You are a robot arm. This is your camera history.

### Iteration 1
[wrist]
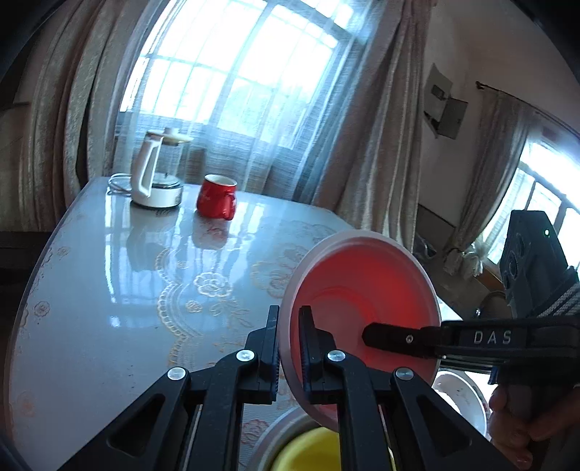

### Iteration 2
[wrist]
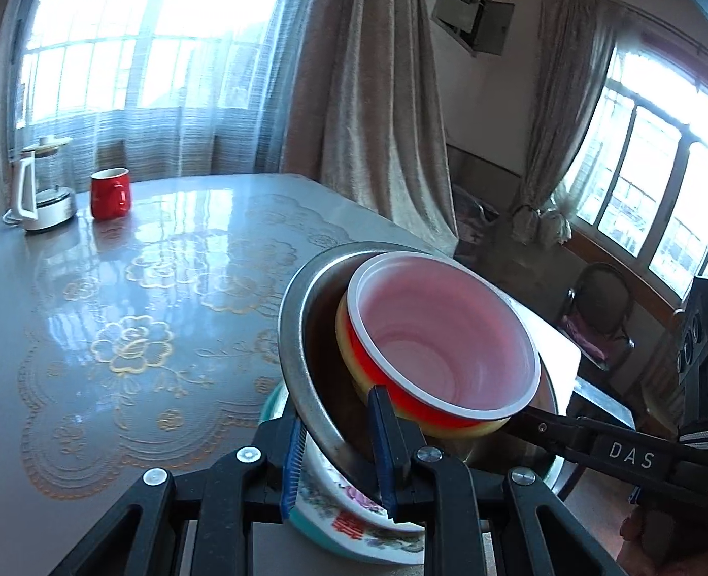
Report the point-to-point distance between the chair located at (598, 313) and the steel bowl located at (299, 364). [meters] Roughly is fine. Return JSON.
{"result_m": 2.10}

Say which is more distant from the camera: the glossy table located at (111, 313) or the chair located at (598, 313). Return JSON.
{"result": "chair"}

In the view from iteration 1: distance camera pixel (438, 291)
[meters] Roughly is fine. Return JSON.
{"result_m": 1.91}

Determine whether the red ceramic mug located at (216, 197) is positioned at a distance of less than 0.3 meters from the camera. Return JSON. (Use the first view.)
{"result": false}

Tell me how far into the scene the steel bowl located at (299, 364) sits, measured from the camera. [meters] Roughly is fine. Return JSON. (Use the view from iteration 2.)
{"result_m": 0.11}

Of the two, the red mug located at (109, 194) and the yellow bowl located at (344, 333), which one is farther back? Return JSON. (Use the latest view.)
{"result": "red mug"}

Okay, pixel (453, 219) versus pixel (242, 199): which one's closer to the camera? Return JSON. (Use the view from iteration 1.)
{"result": "pixel (242, 199)"}

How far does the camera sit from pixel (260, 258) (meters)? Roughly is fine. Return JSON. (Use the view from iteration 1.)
{"result_m": 0.43}

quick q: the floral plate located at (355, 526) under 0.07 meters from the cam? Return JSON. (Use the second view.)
{"result": false}

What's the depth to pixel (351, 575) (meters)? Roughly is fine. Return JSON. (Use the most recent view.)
{"result_m": 0.14}

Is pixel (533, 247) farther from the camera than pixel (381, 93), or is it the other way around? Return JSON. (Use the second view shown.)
{"result": "pixel (533, 247)"}

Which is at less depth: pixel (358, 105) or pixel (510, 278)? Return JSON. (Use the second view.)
{"result": "pixel (358, 105)"}

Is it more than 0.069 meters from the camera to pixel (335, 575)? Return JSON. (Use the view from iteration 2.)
{"result": true}

